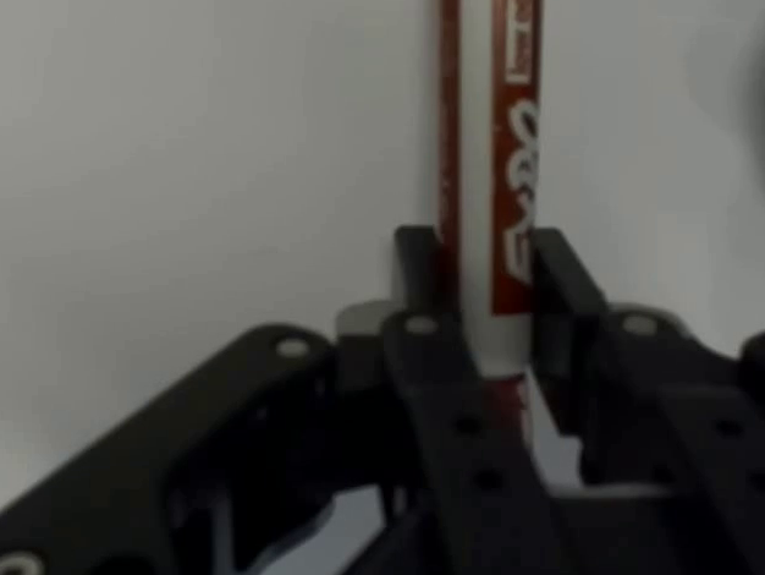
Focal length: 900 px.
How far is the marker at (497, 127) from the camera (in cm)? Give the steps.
True span ≈ 1.7 cm
Edges: (439, 127), (538, 127)
Span in pixels = 538 − 439 = 99 px
Depth = focal length × true span / span in pixels = 900 × 1.7 / 99 = 15.5 cm
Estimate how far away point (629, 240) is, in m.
0.195
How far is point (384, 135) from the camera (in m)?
0.179
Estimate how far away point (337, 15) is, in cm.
16.9
